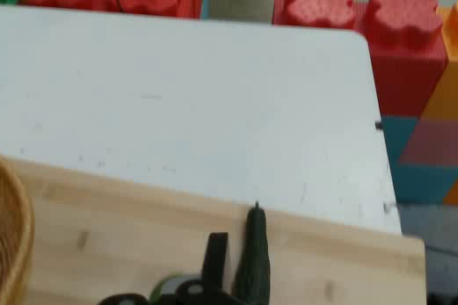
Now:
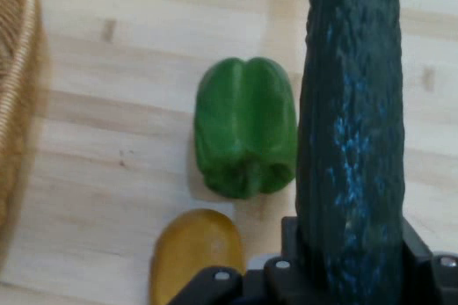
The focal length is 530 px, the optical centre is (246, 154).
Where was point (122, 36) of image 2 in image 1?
[93, 245]
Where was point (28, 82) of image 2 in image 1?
[16, 290]
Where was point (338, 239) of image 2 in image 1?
out of view
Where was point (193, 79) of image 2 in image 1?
[147, 283]
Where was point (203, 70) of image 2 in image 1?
[155, 276]
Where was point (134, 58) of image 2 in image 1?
[101, 264]
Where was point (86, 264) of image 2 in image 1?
out of view
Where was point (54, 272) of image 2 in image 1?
out of view
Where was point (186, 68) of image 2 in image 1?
[142, 273]
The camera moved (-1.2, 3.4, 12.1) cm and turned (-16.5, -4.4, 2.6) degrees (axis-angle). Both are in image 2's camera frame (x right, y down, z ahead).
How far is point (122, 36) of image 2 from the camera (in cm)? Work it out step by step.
In image 1: (93, 245)
Lens distortion: small
Without the rotation = (93, 245) rotated by (16.5, 4.4, -2.6) degrees = (138, 97)
Parallax in y = 97 − 36 = 61 px
Pixels from centre = 97 − 154 = -57 px
Depth = (focal length × move down − pixels from centre × move ahead) / parallax = (530 × 3.4 − (-57) × 12.1) / 61 = (1802 − (-689.7)) / 61 = 2491.7 / 61 = 40.8 cm
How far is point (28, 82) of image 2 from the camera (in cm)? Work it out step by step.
In image 1: (16, 290)
Lens distortion: small
Without the rotation = (16, 290) rotated by (16.5, 4.4, -2.6) degrees = (72, 142)
Parallax in y = 142 − 82 = 60 px
Pixels from centre = 142 − 154 = -12 px
Depth = (focal length × move down − pixels from centre × move ahead) / parallax = (530 × 3.4 − (-12) × 12.1) / 60 = (1802 − (-145.2)) / 60 = 1947.2 / 60 = 32.5 cm
